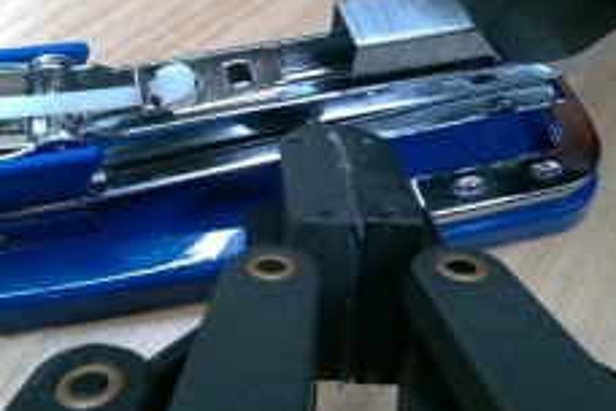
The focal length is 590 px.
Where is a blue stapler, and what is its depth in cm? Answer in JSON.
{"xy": [90, 168], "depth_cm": 9.3}
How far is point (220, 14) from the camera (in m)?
0.158
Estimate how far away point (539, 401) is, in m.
0.040
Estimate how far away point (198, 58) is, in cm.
10.4
